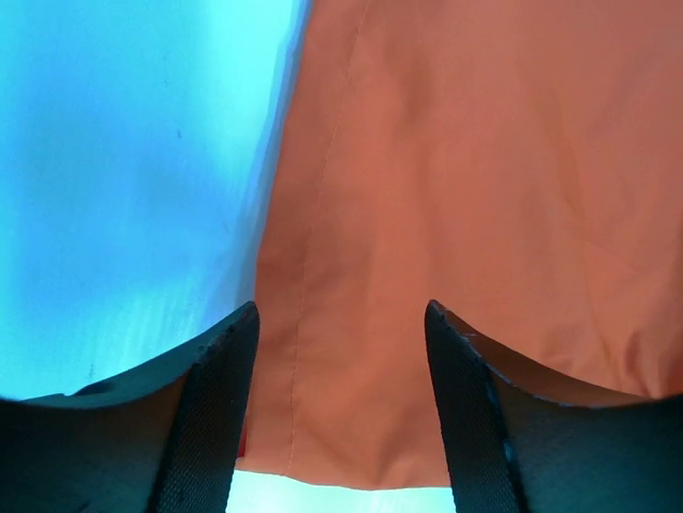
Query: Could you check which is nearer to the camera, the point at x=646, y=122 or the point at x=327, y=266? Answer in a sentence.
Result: Of the point at x=327, y=266 and the point at x=646, y=122, the one nearer the lens is the point at x=327, y=266.
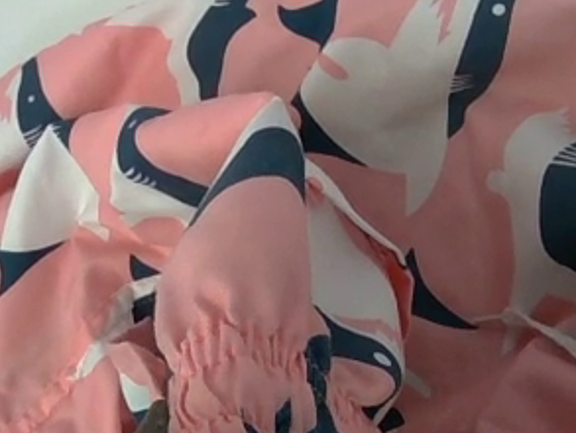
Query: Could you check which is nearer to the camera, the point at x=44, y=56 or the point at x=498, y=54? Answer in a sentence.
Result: Of the point at x=498, y=54 and the point at x=44, y=56, the one nearer the lens is the point at x=498, y=54.
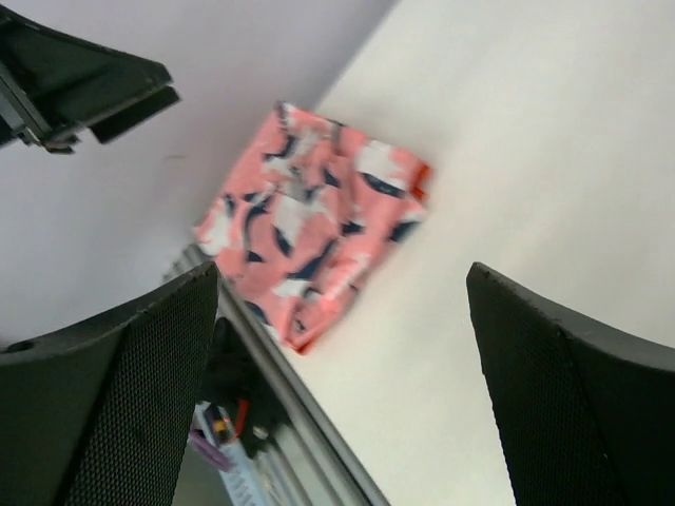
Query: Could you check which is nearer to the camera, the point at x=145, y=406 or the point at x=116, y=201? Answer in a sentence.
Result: Of the point at x=116, y=201 and the point at x=145, y=406, the one nearer the lens is the point at x=145, y=406.
